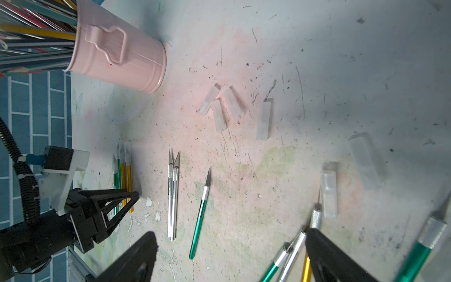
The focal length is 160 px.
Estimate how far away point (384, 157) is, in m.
0.131
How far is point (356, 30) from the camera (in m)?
0.141
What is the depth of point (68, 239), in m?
0.230
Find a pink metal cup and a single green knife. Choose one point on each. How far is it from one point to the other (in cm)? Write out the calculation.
Pink metal cup: pixel (122, 53), depth ≈ 21.9 cm
Single green knife: pixel (200, 217), depth ≈ 23.5 cm
Gap in the image plane ≈ 24.2 cm
Depth gap = 23.5 - 21.9 = 1.6 cm
Total distance = √(gap in the image plane² + depth gap²) = √(24.2² + 1.6²) = 24.3 cm
